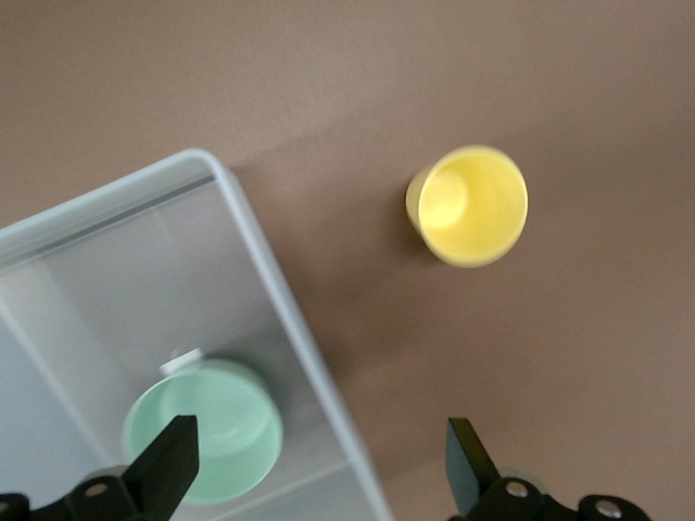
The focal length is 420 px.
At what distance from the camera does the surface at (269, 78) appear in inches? Around 12.8 inches.
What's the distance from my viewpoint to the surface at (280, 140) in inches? The depth is 13.3 inches.
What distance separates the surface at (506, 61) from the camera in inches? The camera is 13.5 inches from the surface at (506, 61).
